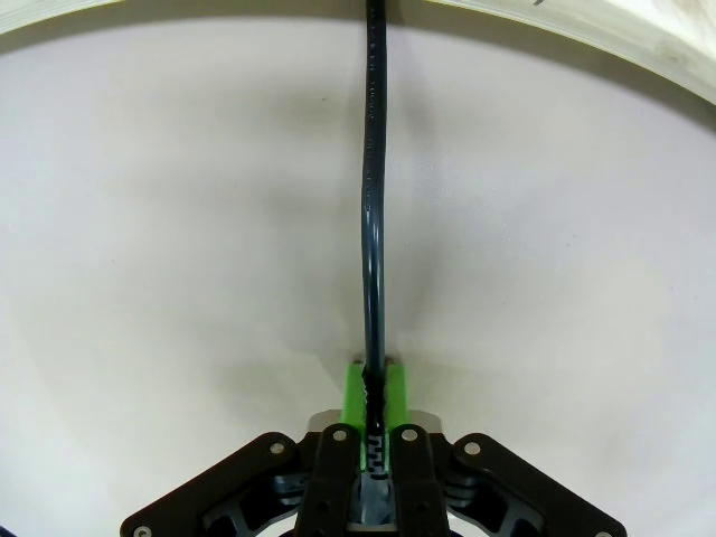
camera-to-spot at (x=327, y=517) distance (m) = 0.075
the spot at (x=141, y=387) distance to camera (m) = 0.165
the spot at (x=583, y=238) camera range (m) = 0.140
